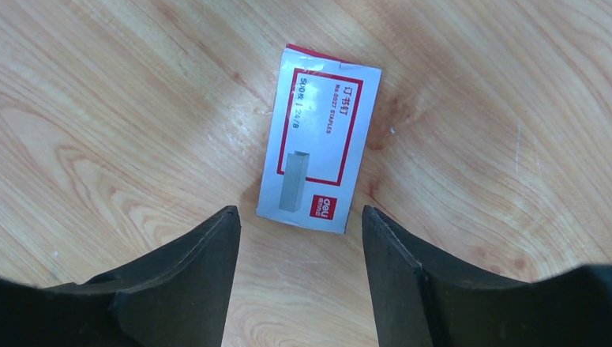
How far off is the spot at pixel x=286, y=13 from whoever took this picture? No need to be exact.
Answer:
0.14 m
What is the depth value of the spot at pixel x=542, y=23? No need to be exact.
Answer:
0.13 m
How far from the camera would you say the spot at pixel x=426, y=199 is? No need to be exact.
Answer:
0.15 m
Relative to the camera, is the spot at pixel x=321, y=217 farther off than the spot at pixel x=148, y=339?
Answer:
yes
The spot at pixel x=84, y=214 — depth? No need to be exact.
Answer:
0.16 m
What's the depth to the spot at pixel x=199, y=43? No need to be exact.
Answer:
0.14 m
